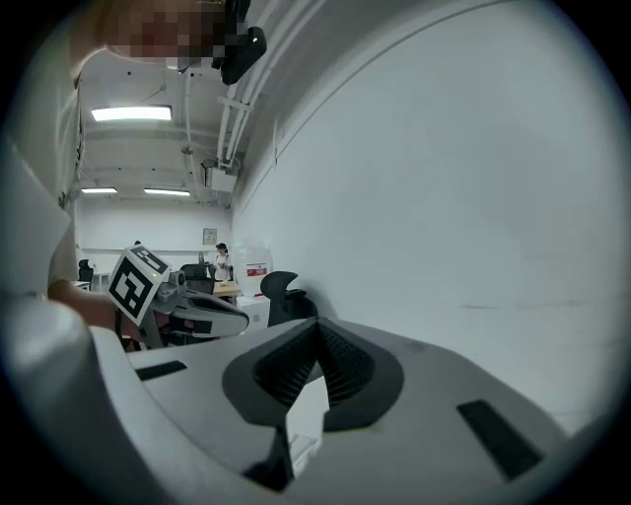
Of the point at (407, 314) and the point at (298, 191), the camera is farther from the point at (298, 191).
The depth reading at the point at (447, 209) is 30.7 cm.
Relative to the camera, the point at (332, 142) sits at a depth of 66.5 cm.
